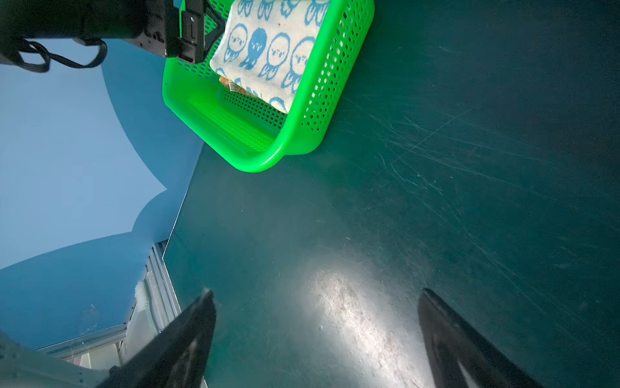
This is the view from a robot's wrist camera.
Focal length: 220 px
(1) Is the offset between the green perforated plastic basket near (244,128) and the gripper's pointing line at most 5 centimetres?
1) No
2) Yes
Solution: 1
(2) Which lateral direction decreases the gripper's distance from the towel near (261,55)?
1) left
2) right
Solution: 1
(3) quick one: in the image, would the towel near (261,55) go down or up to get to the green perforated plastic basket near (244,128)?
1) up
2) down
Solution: 2
